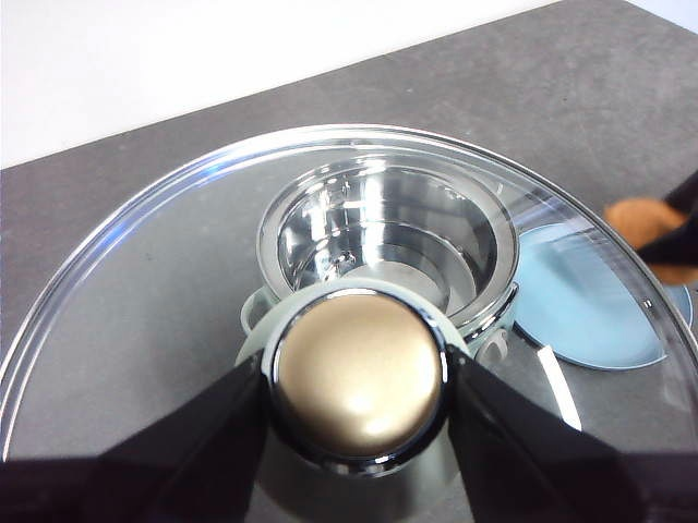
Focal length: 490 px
The spot at [79, 19] appears at a camera distance of 65.5 centimetres.
Measured in 3D, the distance from the spot at [247, 206] to the spot at [311, 26] is 36.4 centimetres.
In the real scene, the spot at [119, 179] and the spot at [79, 19] are separated by 21.3 centimetres, point to point.
